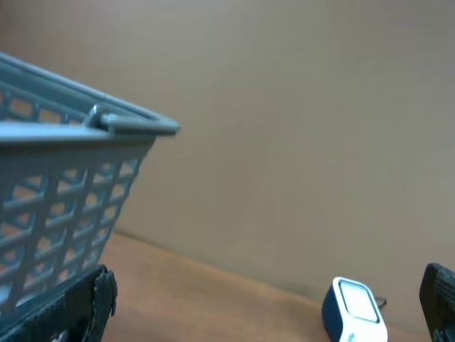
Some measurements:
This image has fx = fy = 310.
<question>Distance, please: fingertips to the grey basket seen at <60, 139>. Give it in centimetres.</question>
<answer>11.1 centimetres</answer>
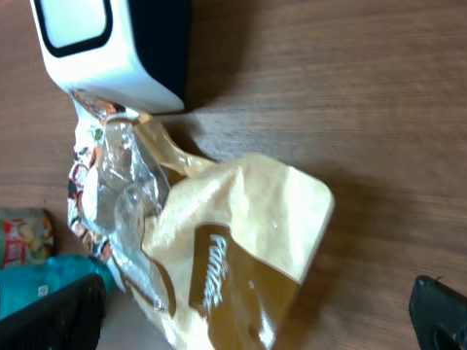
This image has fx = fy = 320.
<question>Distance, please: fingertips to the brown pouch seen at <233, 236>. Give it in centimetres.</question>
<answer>6.2 centimetres</answer>
